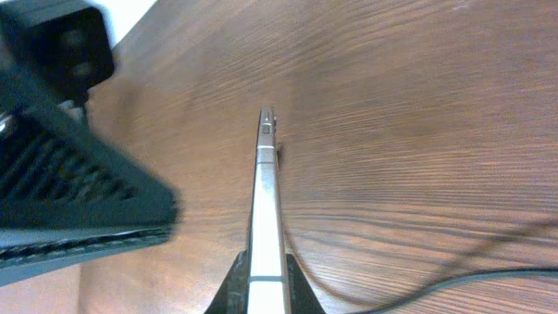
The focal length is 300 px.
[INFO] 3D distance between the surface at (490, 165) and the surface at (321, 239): 134 mm
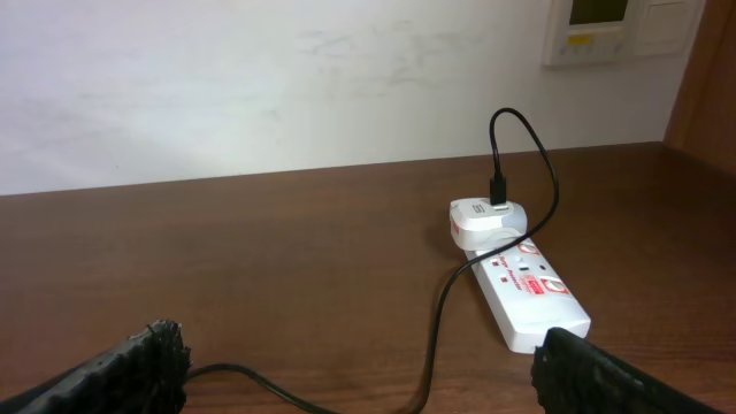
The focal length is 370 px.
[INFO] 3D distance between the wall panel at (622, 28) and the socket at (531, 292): 468 mm
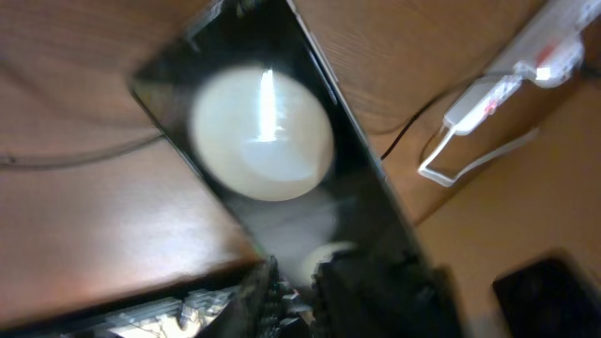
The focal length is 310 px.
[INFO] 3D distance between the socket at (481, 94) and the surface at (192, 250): 413 mm
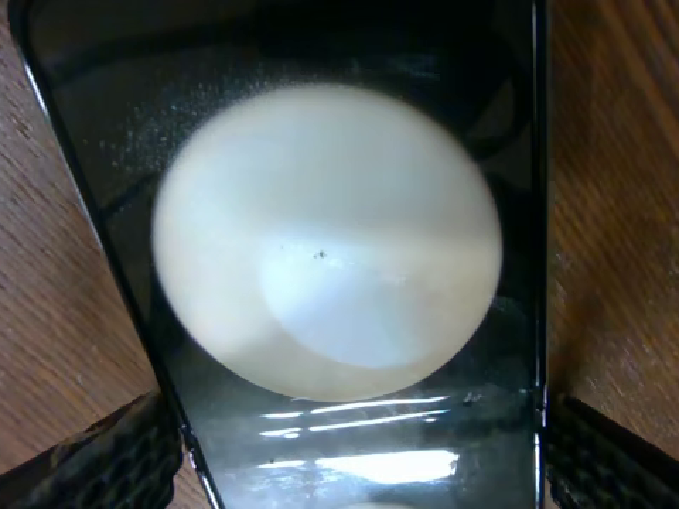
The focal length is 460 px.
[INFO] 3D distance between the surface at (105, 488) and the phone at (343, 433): 41 mm
